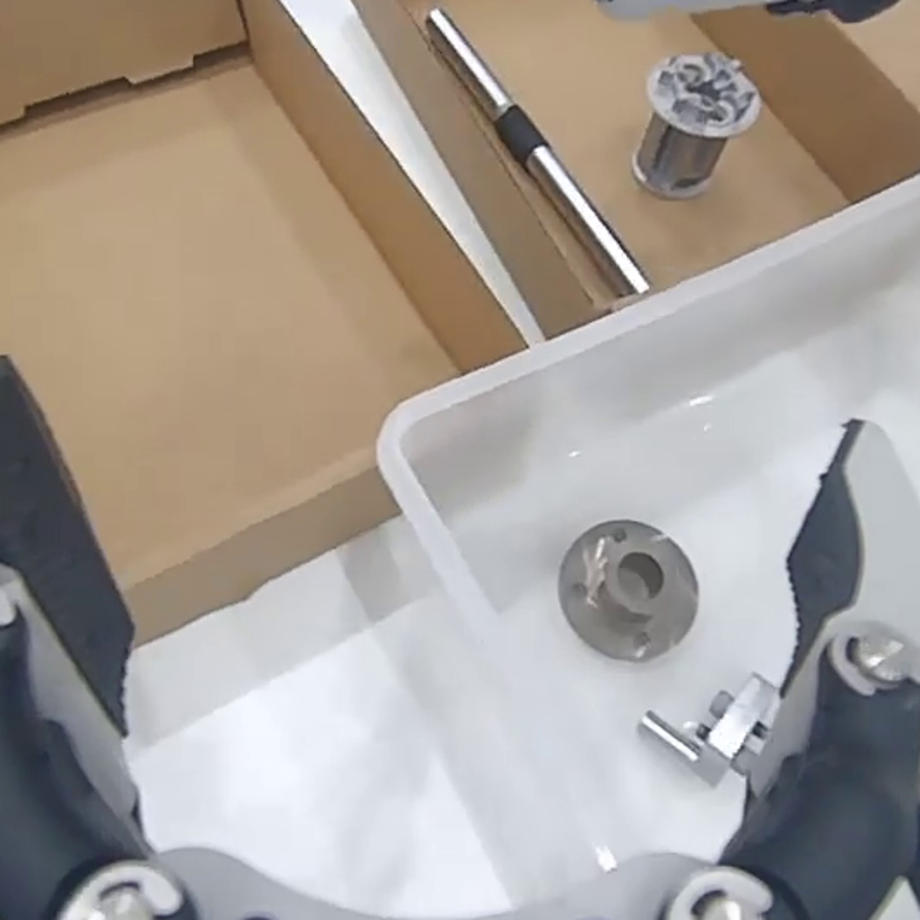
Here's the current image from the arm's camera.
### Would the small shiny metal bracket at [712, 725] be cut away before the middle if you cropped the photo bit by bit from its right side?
yes

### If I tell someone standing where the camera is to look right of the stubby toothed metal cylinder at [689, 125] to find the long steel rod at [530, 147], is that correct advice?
no

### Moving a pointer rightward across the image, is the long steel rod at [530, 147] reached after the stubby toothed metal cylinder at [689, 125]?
no

